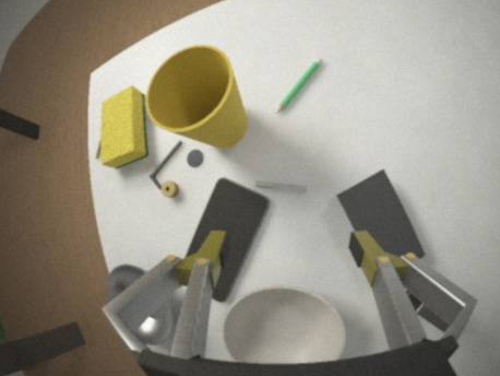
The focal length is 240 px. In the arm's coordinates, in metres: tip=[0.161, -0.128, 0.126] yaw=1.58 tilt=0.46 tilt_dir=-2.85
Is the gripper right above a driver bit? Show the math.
Driver bit: at (281, 186)
Going straight down, the gripper lands at: (299, 224)
Gap right in the picture ≈ -0.021 m
Gap up in the picture ≈ 0.044 m
Picture right, in the arm's axes = (cos(yaw), sin(yaw)) = (cos(1.58), sin(1.58)) = (-0.009, 1.000)
Picture up, in the arm's axes = (-sin(yaw), cos(yaw)) = (-1.000, -0.009)
Move = gap right × picture right + gap up × picture up = -0.021 × (-0.009, 1.000) + 0.044 × (-1.000, -0.009) = (-0.044, -0.021) m
New position = tip + move = (0.161, -0.128) + (-0.044, -0.021) = (0.117, -0.149) m
Distance to move = √((-0.044)² + (-0.021)²) = 0.049 m
Lined up (within 0.02 m)? 0.049 ≥ 0.02, so no
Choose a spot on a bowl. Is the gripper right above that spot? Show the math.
Bowl: at (282, 327)
Going straight down, the gripper lands at: (299, 224)
Gap right in the picture ≈ -0.018 m
Gap up in the picture ≈ -0.133 m
Picture right, in the arm's axes = (cos(yaw), sin(yaw)) = (cos(1.58), sin(1.58)) = (-0.009, 1.000)
Picture up, in the arm's axes = (-sin(yaw), cos(yaw)) = (-1.000, -0.009)
Move = gap right × picture right + gap up × picture up = -0.018 × (-0.009, 1.000) + (-0.133) × (-1.000, -0.009) = (0.133, -0.017) m
New position = tip + move = (0.161, -0.128) + (0.133, -0.017) = (0.294, -0.145) m
Distance to move = √(0.133² + (-0.017)²) = 0.134 m
Lined up (within 0.02 m)? 0.134 ≥ 0.02, so no
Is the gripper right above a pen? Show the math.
Pen: at (299, 84)
Going straight down, the gripper lands at: (299, 224)
Gap right in the picture ≈ 0.003 m
Gap up in the picture ≈ 0.173 m
Picture right, in the arm's axes = (cos(yaw), sin(yaw)) = (cos(1.58), sin(1.58)) = (-0.009, 1.000)
Picture up, in the arm's axes = (-sin(yaw), cos(yaw)) = (-1.000, -0.009)
Move = gap right × picture right + gap up × picture up = 0.003 × (-0.009, 1.000) + 0.173 × (-1.000, -0.009) = (-0.173, 0.001) m
New position = tip + move = (0.161, -0.128) + (-0.173, 0.001) = (-0.012, -0.127) m
Distance to move = √((-0.173)² + 0.001²) = 0.173 m
Lined up (within 0.02 m)? 0.173 ≥ 0.02, so no
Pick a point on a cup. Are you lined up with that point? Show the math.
Cup: at (197, 96)
Going straight down, the gripper lands at: (299, 224)
Gap right in the picture ≈ -0.122 m
Gap up in the picture ≈ 0.148 m
Picture right, in the arm's axes = (cos(yaw), sin(yaw)) = (cos(1.58), sin(1.58)) = (-0.009, 1.000)
Picture up, in the arm's axes = (-sin(yaw), cos(yaw)) = (-1.000, -0.009)
Move = gap right × picture right + gap up × picture up = -0.122 × (-0.009, 1.000) + 0.148 × (-1.000, -0.009) = (-0.147, -0.123) m
New position = tip + move = (0.161, -0.128) + (-0.147, -0.123) = (0.014, -0.251) m
Distance to move = √((-0.147)² + (-0.123)²) = 0.192 m
Lined up (within 0.02 m)? 0.192 ≥ 0.02, so no
